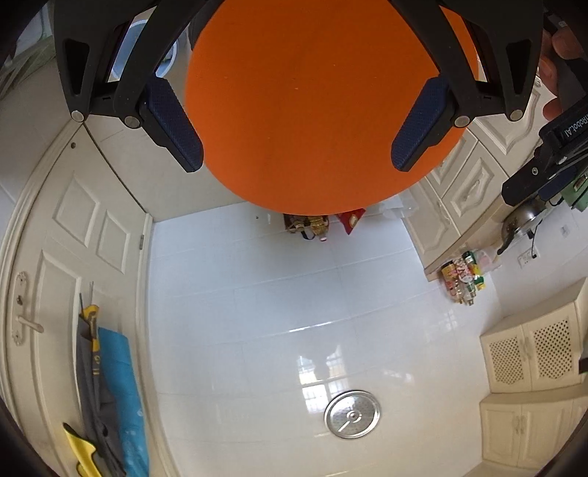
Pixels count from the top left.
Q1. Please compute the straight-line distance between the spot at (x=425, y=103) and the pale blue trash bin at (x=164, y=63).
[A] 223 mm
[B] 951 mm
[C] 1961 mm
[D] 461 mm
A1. B

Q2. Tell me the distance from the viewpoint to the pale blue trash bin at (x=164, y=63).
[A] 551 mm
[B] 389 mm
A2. A

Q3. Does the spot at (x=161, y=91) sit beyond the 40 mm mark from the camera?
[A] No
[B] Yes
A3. B

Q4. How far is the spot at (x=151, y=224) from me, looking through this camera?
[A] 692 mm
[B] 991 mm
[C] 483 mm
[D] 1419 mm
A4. D

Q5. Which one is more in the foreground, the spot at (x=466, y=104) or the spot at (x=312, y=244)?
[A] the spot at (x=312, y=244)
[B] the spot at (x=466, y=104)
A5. B

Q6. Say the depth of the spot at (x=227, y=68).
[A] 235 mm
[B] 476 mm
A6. A

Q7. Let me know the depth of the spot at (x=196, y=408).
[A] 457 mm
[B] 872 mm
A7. B

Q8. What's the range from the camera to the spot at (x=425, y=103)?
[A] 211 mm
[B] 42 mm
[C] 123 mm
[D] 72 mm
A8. D

